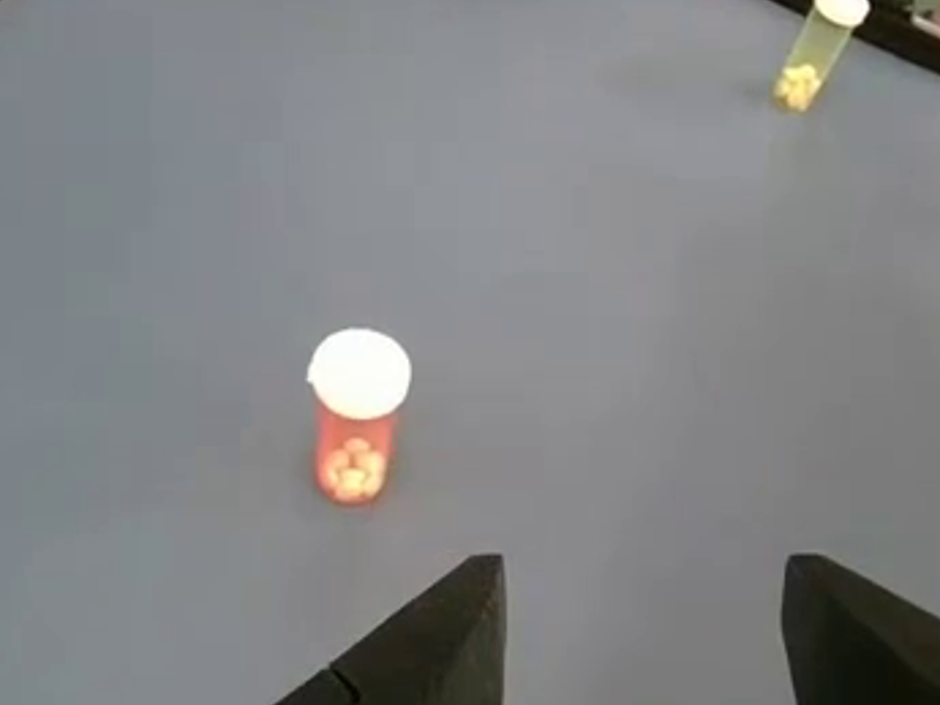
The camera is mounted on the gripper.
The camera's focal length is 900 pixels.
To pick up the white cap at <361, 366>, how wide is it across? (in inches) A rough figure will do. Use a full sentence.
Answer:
The real-world width of the white cap at <361, 366> is close to 1 inch.
